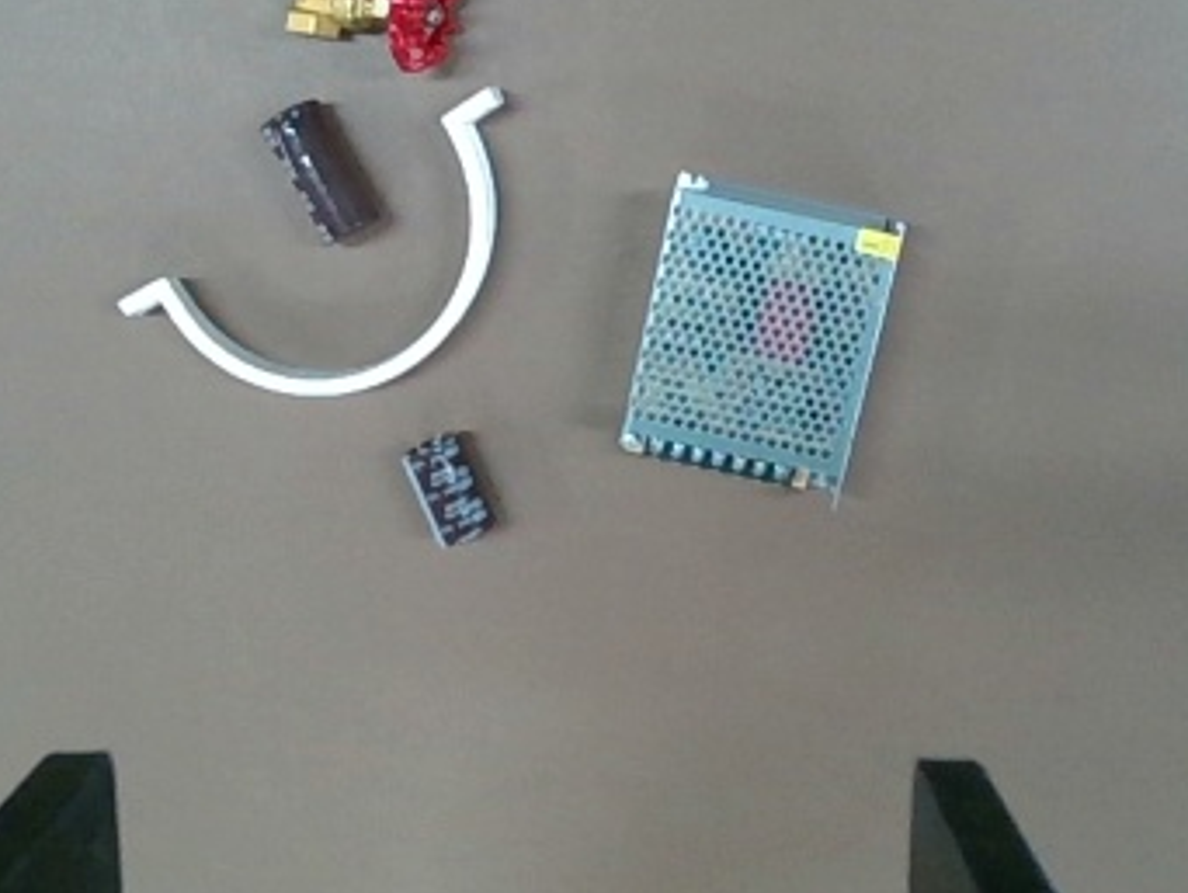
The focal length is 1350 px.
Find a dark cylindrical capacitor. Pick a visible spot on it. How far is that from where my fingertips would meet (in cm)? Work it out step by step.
Where the fingertips would meet: pixel (513, 833), depth ~ 16.4 cm
Dark cylindrical capacitor: pixel (303, 137), depth ~ 59.5 cm
Forward = object depth - fingertip depth = 59.5 - 16.4 = 43.1 cm
Right of the fingertips ~ -12.0 cm
Down from the fingertips ~ -14.5 cm
Straight-line distance = sqrt(forward**2 + right**2 + down**2) = sqrt(43.1**2 + (-12.0)**2 + (-14.5)**2) = 47.0 cm
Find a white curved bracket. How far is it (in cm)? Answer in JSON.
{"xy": [165, 293], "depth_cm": 61.2}
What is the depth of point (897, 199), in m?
0.612
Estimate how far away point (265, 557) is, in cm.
65.2
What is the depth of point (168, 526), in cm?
65.3
